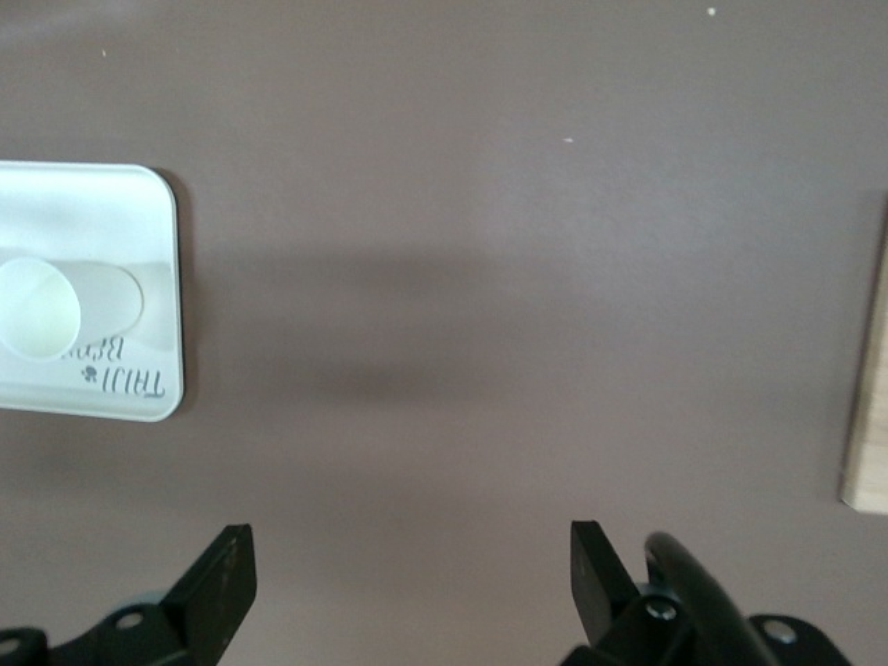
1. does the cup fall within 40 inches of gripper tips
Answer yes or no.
yes
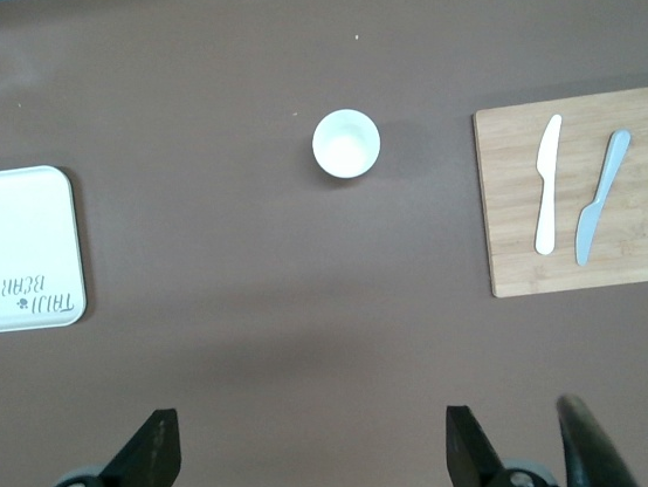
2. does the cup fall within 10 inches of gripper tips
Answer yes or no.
no
